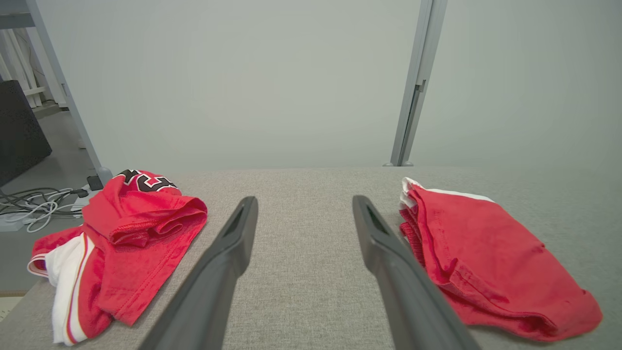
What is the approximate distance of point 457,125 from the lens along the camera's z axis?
0.762m

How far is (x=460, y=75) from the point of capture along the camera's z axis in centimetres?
68.3

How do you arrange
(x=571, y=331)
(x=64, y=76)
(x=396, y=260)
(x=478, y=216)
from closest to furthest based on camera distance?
(x=396, y=260) < (x=571, y=331) < (x=478, y=216) < (x=64, y=76)

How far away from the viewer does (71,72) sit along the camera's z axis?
62.5cm

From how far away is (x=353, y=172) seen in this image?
0.474 m

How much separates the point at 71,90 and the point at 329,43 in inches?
29.36

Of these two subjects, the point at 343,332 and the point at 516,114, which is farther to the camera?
the point at 516,114

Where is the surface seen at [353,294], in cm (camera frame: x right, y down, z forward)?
(4.3, 10.8, 23.8)

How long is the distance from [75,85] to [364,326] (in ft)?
3.076

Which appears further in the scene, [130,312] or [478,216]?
[478,216]

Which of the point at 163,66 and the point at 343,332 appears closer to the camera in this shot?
the point at 343,332

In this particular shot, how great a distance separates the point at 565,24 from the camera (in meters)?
0.604

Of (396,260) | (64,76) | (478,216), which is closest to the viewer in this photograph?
(396,260)

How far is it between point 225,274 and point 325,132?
2.354 feet

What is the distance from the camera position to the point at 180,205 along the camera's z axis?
0.289 metres

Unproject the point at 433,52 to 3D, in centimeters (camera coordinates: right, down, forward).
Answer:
(34.2, -37.6, 65.2)

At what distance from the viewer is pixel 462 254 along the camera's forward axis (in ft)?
0.768

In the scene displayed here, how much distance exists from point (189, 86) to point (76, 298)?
2.014ft

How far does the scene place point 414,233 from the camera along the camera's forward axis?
28.1 centimetres

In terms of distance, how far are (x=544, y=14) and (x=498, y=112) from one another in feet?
0.897

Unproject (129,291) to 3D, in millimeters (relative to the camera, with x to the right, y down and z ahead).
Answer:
(-172, 99, 219)

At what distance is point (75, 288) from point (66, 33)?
738mm

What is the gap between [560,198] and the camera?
1.285ft
